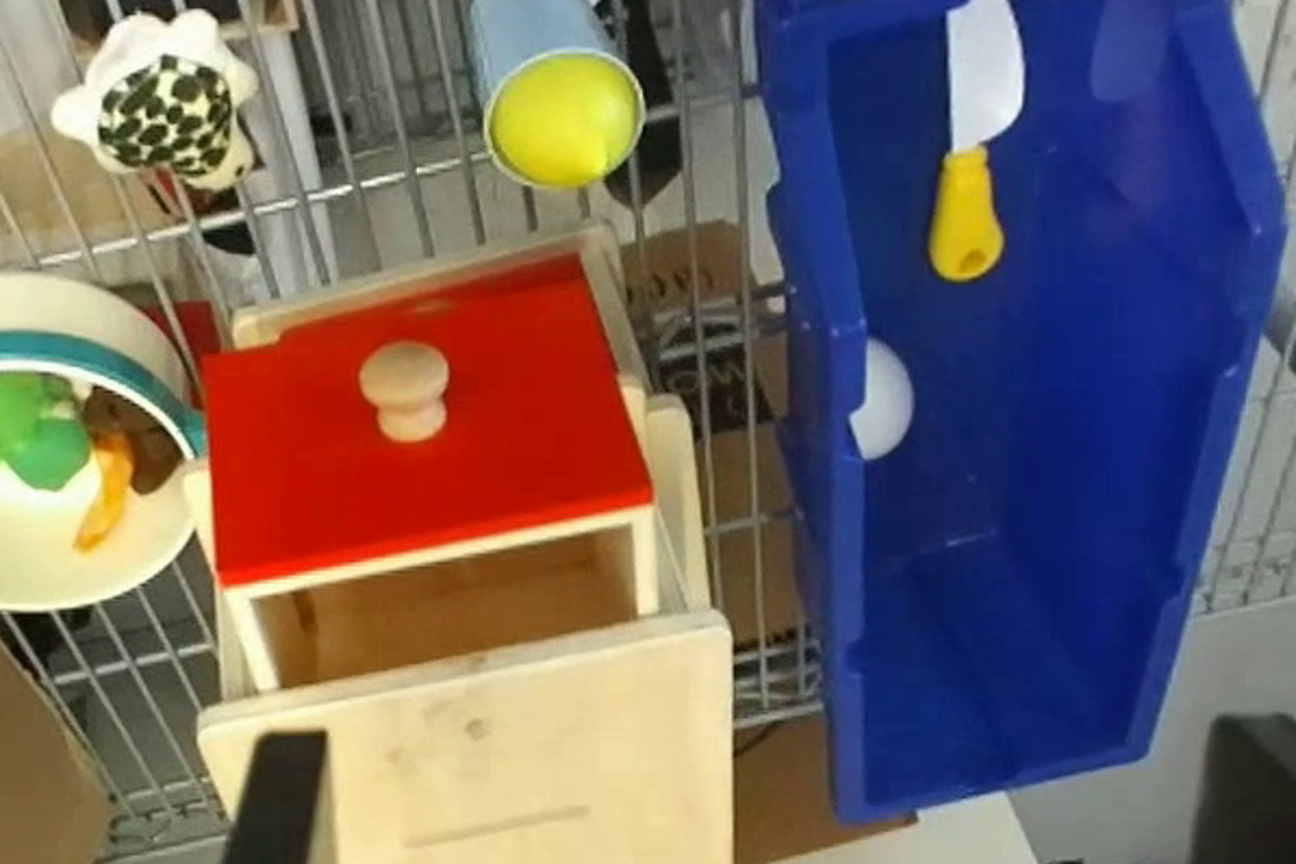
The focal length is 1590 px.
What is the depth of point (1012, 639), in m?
0.690
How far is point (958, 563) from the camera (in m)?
0.716
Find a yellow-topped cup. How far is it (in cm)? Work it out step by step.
Location: (558, 90)
Edge pixels: (479, 87), (620, 61)
Apparent size = sqrt((620 - 479)**2 + (87 - 61)**2) = 143 px
Physical size ~ 4.3 cm
Depth = focal length * physical size / apparent size = 1590 * 4.3 / 143 = 47.8 cm
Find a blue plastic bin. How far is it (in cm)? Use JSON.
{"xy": [1001, 545], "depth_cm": 70.5}
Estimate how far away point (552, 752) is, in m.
0.450
